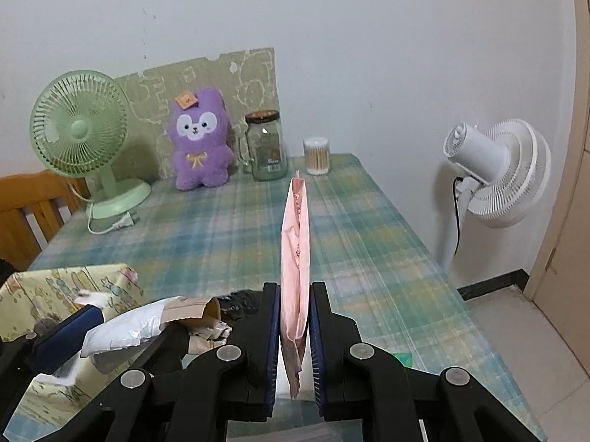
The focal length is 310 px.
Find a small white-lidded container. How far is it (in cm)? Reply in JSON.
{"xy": [315, 148], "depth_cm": 64.1}
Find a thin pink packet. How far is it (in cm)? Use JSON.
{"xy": [296, 257], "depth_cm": 11.1}
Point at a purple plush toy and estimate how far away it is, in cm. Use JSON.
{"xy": [198, 130], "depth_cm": 62.7}
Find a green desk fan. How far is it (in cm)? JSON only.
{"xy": [78, 119], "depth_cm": 46.0}
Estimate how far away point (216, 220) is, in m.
0.539
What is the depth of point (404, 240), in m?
0.433
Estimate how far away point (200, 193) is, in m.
0.647
